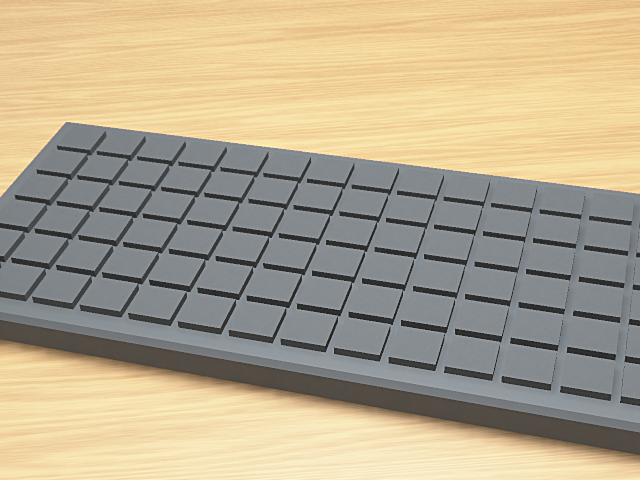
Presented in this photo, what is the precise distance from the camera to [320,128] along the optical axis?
0.524 meters

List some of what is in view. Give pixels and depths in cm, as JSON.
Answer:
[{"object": "keyboard", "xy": [333, 278], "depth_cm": 41.3}]

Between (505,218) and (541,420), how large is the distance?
99mm

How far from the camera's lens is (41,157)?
487mm

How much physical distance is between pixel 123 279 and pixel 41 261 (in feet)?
0.111

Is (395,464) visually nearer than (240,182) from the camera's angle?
Yes

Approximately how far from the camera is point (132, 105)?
0.547m

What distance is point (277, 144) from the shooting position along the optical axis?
1.687 ft

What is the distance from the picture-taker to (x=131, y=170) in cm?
47.1

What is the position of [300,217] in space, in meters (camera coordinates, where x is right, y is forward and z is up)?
(-0.008, 0.440, 0.009)

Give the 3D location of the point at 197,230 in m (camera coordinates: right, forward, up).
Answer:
(-0.048, 0.436, 0.004)

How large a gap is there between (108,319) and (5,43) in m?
0.262

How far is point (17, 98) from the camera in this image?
0.557 meters

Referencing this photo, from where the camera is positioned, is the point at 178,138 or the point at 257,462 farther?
the point at 178,138

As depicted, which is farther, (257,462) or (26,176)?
(26,176)

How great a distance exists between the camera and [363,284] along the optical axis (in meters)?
0.406

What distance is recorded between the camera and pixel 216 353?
15.19 inches

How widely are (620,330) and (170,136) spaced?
217 mm
